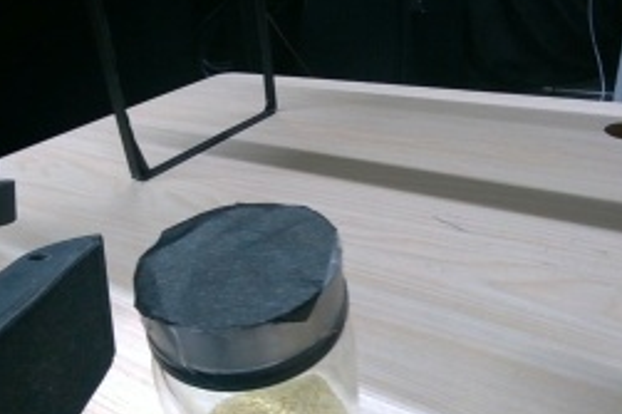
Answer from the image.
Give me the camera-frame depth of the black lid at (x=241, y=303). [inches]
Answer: Roughly 5.0 inches.
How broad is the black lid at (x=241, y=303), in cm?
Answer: My estimate is 4.9 centimeters.
